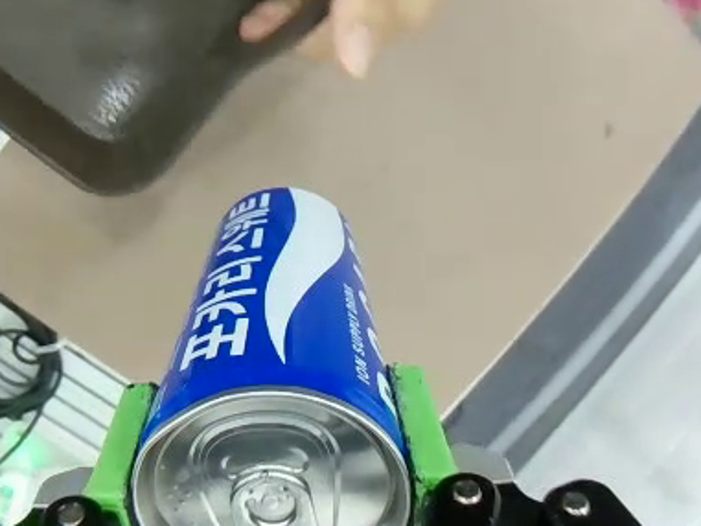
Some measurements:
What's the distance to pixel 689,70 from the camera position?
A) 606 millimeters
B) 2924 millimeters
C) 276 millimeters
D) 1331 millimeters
A

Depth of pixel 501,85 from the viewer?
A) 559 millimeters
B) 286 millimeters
A

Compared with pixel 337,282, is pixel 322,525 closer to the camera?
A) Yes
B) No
A

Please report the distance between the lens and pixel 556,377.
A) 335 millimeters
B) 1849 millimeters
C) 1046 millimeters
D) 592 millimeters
B

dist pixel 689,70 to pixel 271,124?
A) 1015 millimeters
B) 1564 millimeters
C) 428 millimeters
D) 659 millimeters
C

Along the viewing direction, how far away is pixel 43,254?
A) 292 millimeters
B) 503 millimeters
B

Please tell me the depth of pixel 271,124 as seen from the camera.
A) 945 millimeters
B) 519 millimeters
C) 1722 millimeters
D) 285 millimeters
B

